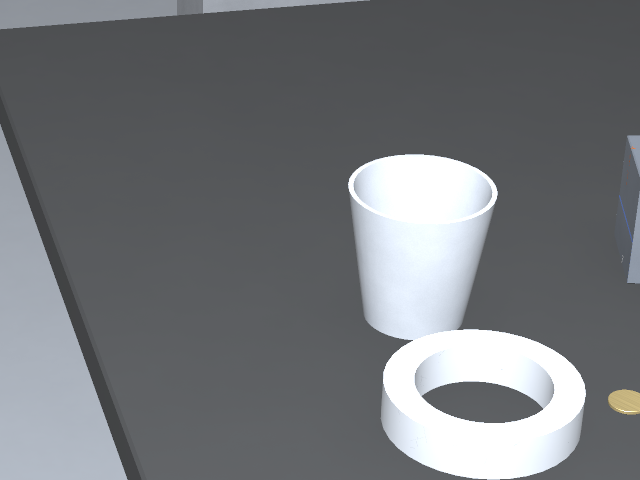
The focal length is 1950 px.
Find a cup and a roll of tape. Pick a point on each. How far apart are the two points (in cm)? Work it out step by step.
Cup: pixel (418, 256), depth ≈ 110.0 cm
Roll of tape: pixel (479, 440), depth ≈ 101.0 cm
Offset in the image plane ≈ 9.8 cm
Depth offset = 110.0 - 101.0 = 9.0 cm
Distance = sqrt(offset in the image plane^2 + depth offset^2) = sqrt(9.8^2 + 9.0^2) = 13.3 cm
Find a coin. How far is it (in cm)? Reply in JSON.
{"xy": [625, 401], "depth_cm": 108.7}
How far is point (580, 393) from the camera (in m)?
1.053
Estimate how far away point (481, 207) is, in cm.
114.0
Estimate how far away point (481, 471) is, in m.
1.019
